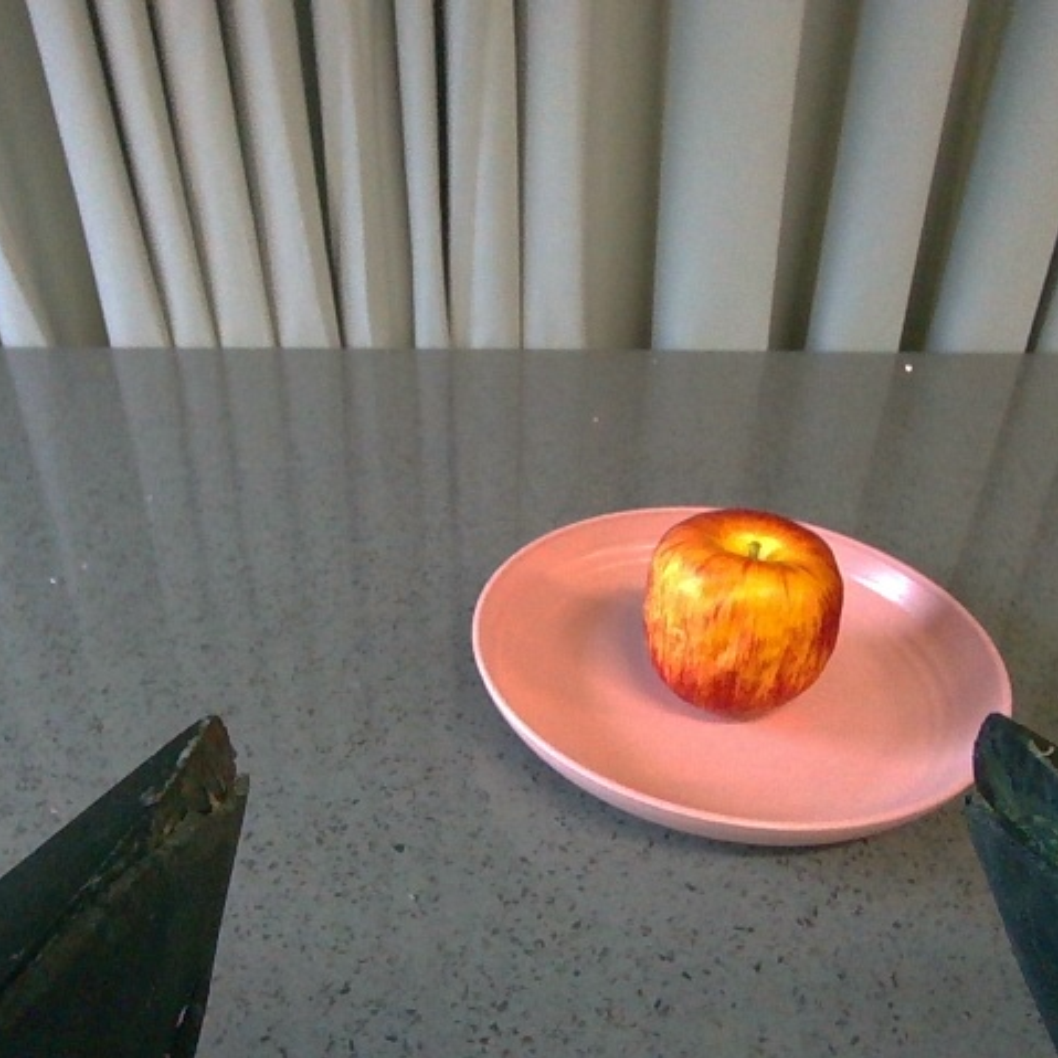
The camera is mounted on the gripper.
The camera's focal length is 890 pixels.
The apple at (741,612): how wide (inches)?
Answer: around 2.6 inches
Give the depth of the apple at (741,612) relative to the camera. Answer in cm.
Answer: around 28.9 centimeters
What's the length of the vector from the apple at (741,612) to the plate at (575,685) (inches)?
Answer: around 3.1 inches
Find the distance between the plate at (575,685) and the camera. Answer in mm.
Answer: around 340 millimeters
